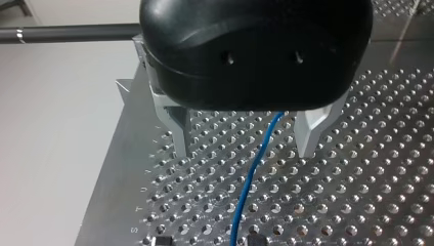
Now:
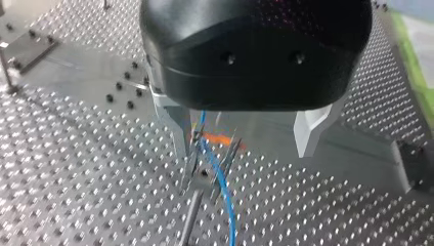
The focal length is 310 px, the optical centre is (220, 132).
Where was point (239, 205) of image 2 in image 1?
out of view
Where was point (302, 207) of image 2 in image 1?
out of view
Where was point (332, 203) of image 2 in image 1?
out of view
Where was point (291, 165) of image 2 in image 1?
out of view
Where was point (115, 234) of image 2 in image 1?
out of view
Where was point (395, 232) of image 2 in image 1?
out of view
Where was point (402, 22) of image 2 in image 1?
out of view
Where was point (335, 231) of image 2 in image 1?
out of view
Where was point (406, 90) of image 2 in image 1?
out of view
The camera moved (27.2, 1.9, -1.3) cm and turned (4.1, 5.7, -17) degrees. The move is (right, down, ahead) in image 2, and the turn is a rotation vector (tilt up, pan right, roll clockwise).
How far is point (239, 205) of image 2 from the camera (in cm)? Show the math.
In image 1: out of view, so can't triangulate
Depth by eye ≈ 36.5 cm
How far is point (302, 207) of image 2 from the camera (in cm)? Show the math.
In image 1: out of view, so can't triangulate
Depth by eye ≈ 38.7 cm
